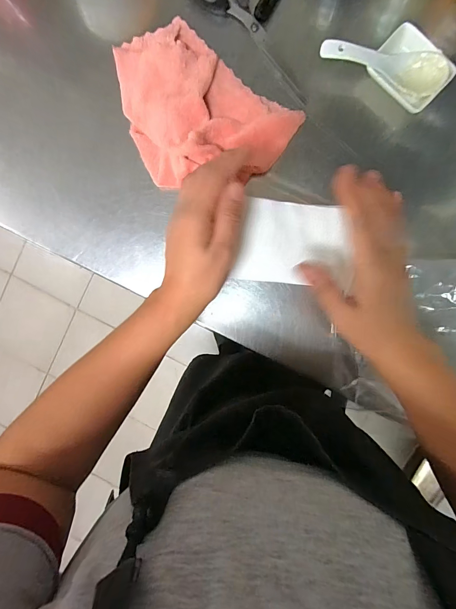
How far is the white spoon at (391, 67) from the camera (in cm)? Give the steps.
Edge pixels: (319, 55), (451, 68)
Actual span parallel to the image plane ≈ 14.3 cm
Span in pixels = √((451 − 319)² + (68 − 55)²) = 133 px
Focal length ≈ 320 px
Distance = focal length × actual span ÷ span in pixels = 320 × 14.3 ÷ 133 = 34.4 cm
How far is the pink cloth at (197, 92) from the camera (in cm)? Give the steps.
Edge pixels: (113, 47), (269, 168)
Actual span parallel to the image plane ≈ 22.7 cm
Span in pixels = √((269 − 113)² + (168 − 47)²) = 197 px
Distance = focal length × actual span ÷ span in pixels = 320 × 22.7 ÷ 197 = 36.9 cm
